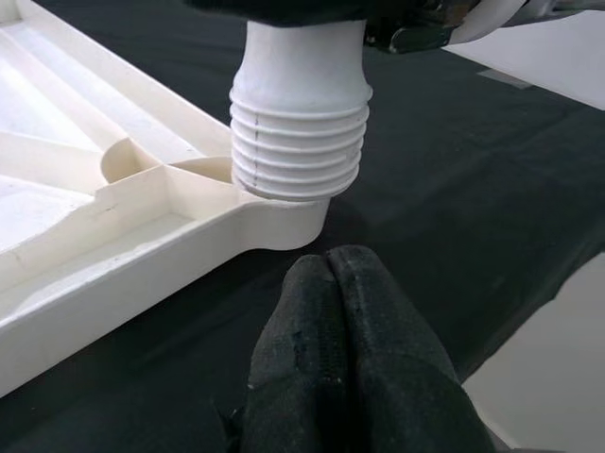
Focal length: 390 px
camera depth of the spot at (500,170) (centimetres): 33
depth order the spot at (265,112) vs the spot at (480,214) - farther: spot at (480,214)
true distance the spot at (500,170) to the spot at (446,170) (centimetres): 5
estimated depth of the spot at (428,228) (centimetres): 26
dist the spot at (137,427) to the spot at (265,112) (centimetres): 14
sensor-to-spot at (492,244) distance (centimetres): 26
